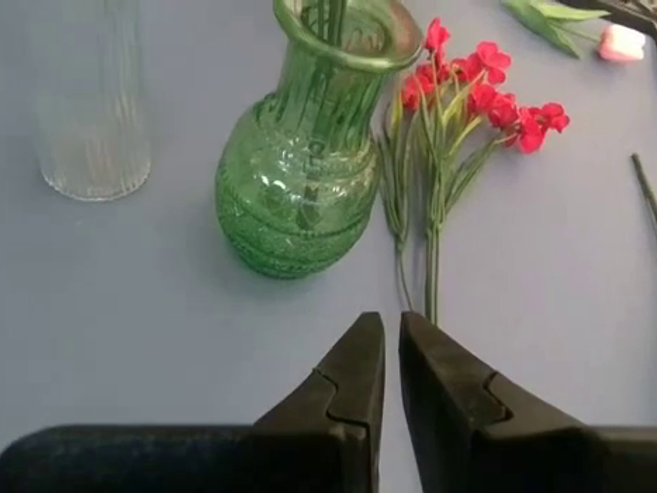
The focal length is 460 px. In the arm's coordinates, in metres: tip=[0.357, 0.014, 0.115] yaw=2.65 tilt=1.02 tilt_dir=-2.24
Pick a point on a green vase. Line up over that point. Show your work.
Green vase: at (301, 159)
Going straight down, the gripper lands at: (298, 449)
Gap right in the picture ≈ -0.023 m
Gap up in the picture ≈ 0.083 m
Picture right, in the arm's axes = (cos(yaw), sin(yaw)) = (cos(2.65), sin(2.65)) = (-0.882, 0.472)
Picture up, in the arm's axes = (-sin(yaw), cos(yaw)) = (-0.472, -0.882)
Move = gap right × picture right + gap up × picture up = -0.023 × (-0.882, 0.472) + 0.083 × (-0.472, -0.882) = (-0.019, -0.084) m
Goal = tip + move = (0.357, 0.014) + (-0.019, -0.084) = (0.338, -0.070) m
Distance to move = √((-0.019)² + (-0.084)²) = 0.086 m
Lined up to begin with (within 0.02 m)? 0.086 ≥ 0.02, so no
